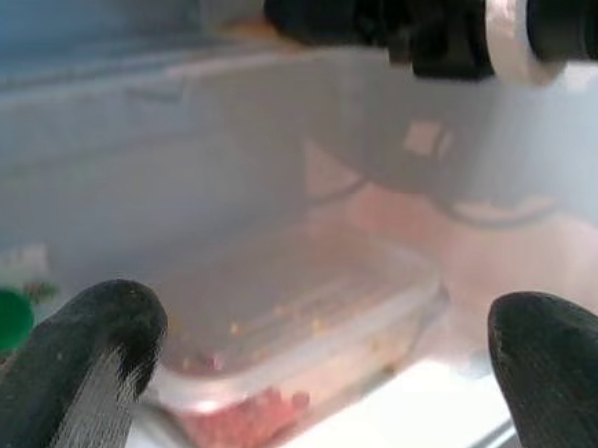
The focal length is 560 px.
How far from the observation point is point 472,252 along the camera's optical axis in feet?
1.288

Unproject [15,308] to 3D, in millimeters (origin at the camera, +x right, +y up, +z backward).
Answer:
(-127, -38, -245)

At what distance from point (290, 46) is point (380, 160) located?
189mm

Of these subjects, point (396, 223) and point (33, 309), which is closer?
point (33, 309)

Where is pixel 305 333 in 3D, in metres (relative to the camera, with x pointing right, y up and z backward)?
(0.003, -0.054, -0.274)

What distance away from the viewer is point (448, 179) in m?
0.392

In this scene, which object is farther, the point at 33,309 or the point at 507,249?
the point at 507,249

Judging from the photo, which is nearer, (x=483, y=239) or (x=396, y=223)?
(x=483, y=239)

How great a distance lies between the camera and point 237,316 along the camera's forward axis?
29.2 centimetres

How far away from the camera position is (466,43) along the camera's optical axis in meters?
0.190

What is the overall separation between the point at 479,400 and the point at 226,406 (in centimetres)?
15.2

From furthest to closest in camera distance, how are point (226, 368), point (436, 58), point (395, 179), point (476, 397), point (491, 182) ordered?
point (395, 179) → point (491, 182) → point (476, 397) → point (226, 368) → point (436, 58)

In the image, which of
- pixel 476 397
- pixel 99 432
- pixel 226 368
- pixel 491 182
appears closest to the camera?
pixel 99 432

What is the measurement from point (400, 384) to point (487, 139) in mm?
161

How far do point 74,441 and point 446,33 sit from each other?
0.175m

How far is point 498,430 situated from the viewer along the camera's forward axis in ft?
0.961

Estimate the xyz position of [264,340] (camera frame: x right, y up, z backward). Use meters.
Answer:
(-0.017, -0.057, -0.270)

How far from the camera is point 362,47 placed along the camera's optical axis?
0.709 feet

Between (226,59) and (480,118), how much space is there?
0.561 feet

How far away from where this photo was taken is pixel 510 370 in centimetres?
9.2

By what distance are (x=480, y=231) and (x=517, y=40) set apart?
0.219 meters

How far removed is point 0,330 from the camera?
0.238m

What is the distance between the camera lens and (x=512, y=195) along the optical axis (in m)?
0.357
